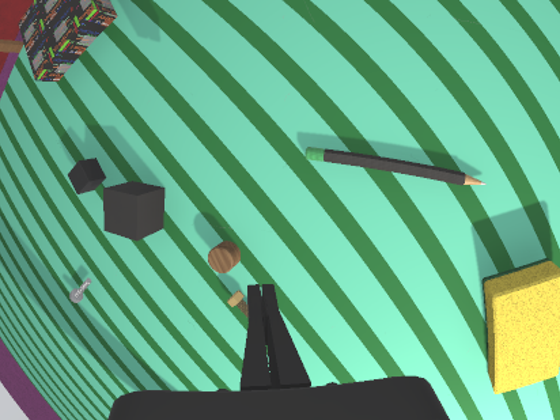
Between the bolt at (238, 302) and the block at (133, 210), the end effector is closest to the bolt.
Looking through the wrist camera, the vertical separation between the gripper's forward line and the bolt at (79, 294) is 13cm down.
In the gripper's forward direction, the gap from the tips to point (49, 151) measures 24cm.
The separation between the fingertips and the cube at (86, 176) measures 25cm.
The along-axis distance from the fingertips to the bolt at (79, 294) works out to 20cm.
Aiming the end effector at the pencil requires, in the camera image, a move up.
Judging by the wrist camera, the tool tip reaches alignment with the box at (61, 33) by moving up.
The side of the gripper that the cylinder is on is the left.
